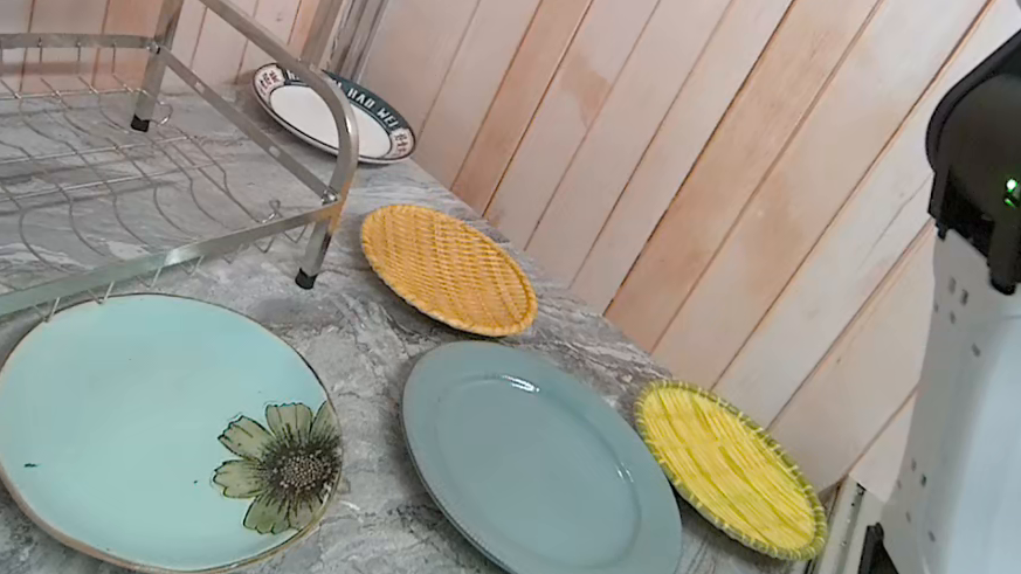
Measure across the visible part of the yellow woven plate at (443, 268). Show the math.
Real size ≈ 17.7 cm
Edges: (365, 218), (531, 322)
Size in pixels = √((531 - 365)² + (322 - 218)²) = 196 px
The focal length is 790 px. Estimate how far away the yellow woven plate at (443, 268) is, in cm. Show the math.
Depth = focal length × real size / size in pixels = 790 × 17.7 / 196 = 71.3 cm
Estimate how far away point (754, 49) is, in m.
0.791
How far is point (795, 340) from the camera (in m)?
0.803
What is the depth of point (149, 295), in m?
0.521
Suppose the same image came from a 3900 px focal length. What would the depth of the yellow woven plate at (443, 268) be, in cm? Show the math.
Depth = focal length × real size / size in pixels = 3900 × 17.7 / 196 = 352.2 cm
